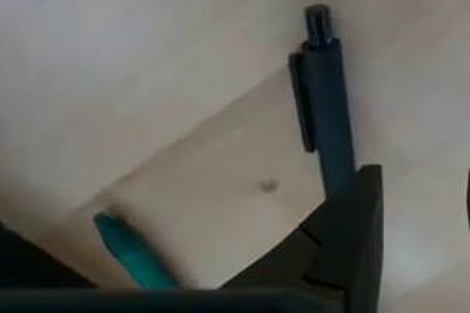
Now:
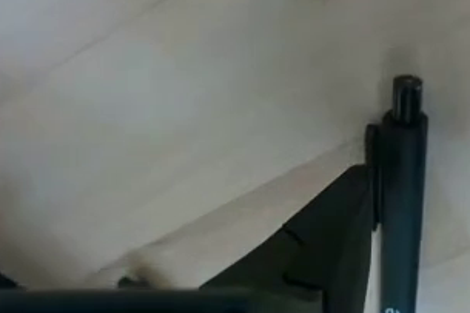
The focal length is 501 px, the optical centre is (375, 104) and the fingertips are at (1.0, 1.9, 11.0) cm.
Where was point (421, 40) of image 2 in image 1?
out of view
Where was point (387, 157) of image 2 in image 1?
[308, 79]
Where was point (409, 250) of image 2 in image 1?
[342, 166]
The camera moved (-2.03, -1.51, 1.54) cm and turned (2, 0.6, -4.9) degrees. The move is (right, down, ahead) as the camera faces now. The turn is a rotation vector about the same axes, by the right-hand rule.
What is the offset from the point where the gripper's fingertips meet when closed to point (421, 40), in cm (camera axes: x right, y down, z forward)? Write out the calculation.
Match in image 1: out of view, so can't triangulate
Depth by eye: about 10.7 cm
Right of the camera = (x - centre x) * depth / focal length = (421 - 375) * 10.7 / 501 = 1.0 cm
Down from the camera = (y - centre y) * depth / focal length = (40 - 104) * 10.7 / 501 = -1.4 cm
From the fingertips = (right, down, depth) - fingertips = (1.0, -1.4, 10.7) - (1.0, 1.9, 11.0) = (0.0, -3.3, -0.3) cm
Would the fingertips close on that exact spot? no
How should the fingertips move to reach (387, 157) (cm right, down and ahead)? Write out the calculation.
Match in image 1: (308, 79)
Lens distortion: small
With the camera's turn undone = (308, 79) rotated by (-2, -0.6, 4.9) degrees = (304, 91)
Parallax in x = 304 - 387 = -83 px
Pixels from centre = 304 - 375 = -71 px
Depth = (focal length * move right - pixels from centre * move ahead) / parallax = (501 * (-2.03) - (-71) * 1.54) / (-83) = (-1017.03 - (-109.34)) / (-83) = -907.69 / (-83) = 10.9 cm
Right of the camera = (x - centre x) * depth / focal length = (387 - 375) * 10.9 / 501 = 0.3 cm
Down from the camera = (y - centre y) * depth / focal length = (157 - 104) * 10.9 / 501 = 1.2 cm
From the fingertips = (right, down, depth) - fingertips = (0.3, 1.2, 10.9) - (1.0, 1.9, 11.0) = (-0.7, -0.7, -0.1) cm
Would the fingertips close on that exact spot? yes
